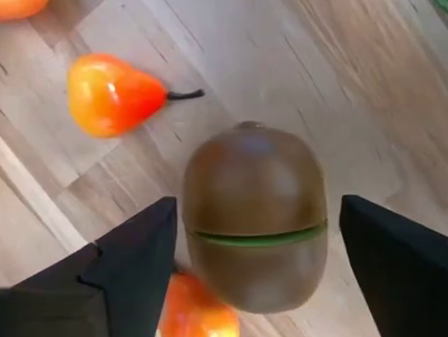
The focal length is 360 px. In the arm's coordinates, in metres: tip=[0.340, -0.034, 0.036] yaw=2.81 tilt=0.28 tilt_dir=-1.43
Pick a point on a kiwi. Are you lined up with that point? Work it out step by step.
Kiwi: pixel (253, 213)
Spot straight below the gripper: (266, 207)
Error right in the picture ≈ -0.004 m
Error up in the picture ≈ -0.001 m
Picture right, in the arm's axes = (cos(yaw), sin(yaw)) = (cos(2.81), sin(2.81)) = (-0.946, 0.326)
Picture up, in the arm's axes = (-sin(yaw), cos(yaw)) = (-0.326, -0.946)
Move = error right * picture right + error up * picture up = -0.004 * (-0.946, 0.326) + (-0.001) * (-0.326, -0.946) = (0.004, 0.000) m
Target = tip + move = (0.340, -0.034) + (0.004, 0.000) = (0.344, -0.034) m
Length of the move = sqrt(0.004^2 + 0.000^2) = 0.004 m
Lined up (within 0.02 m)? 0.004 < 0.02, so yes
